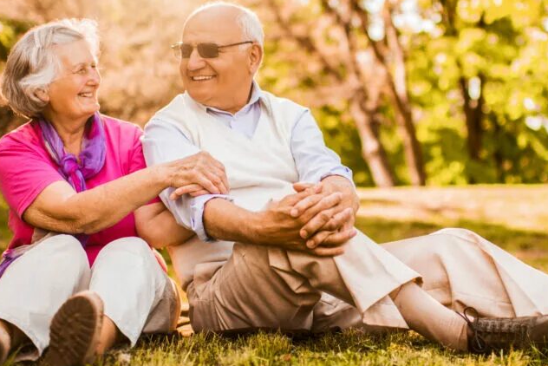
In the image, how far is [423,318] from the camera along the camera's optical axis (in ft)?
12.4

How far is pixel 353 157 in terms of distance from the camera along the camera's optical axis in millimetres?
26173

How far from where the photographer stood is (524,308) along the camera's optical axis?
152 inches

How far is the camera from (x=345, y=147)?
2547 cm

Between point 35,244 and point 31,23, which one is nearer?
point 35,244

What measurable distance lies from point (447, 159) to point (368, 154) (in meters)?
4.44

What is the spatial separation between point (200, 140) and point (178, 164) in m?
0.44

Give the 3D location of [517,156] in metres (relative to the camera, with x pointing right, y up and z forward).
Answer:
(7.00, 0.75, 23.72)

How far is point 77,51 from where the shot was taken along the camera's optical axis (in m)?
4.09

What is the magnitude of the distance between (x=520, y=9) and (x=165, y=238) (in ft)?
34.8

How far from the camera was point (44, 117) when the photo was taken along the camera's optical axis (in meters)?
4.19

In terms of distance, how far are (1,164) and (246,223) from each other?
119cm

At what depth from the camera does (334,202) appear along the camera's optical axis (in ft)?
11.8

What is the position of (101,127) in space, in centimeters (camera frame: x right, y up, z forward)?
(-86, 28, 430)

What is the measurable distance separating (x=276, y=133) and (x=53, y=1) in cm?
1739

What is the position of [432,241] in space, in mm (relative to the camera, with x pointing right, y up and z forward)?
(790, -292, 4171)

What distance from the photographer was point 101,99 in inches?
777

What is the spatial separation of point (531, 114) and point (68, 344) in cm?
2028

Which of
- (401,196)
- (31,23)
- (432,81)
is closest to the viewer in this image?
(31,23)

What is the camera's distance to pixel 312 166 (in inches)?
165

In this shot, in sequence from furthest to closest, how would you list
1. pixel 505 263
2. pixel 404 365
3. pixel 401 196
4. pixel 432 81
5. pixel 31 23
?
pixel 432 81
pixel 401 196
pixel 31 23
pixel 505 263
pixel 404 365

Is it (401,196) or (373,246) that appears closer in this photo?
(373,246)

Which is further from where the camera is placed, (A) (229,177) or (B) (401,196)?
(B) (401,196)
